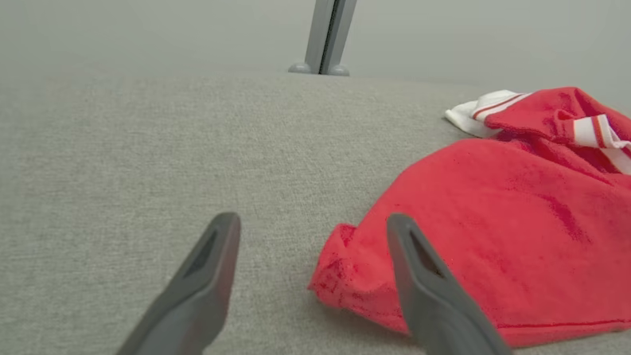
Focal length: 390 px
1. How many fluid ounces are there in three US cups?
Three US cups hold 24 US fluid ounces.
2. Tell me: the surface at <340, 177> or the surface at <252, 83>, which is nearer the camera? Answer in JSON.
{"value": "surface at <340, 177>"}
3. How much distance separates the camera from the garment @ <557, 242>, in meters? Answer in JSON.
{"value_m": 0.189}
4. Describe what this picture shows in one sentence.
A red garment with white striped trim lies crumpled on a grey surface, with two dark gripper fingers in the foreground and a grey post at the back.
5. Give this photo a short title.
Gripper over a red garment
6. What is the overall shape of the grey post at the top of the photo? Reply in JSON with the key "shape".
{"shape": "long and straight"}
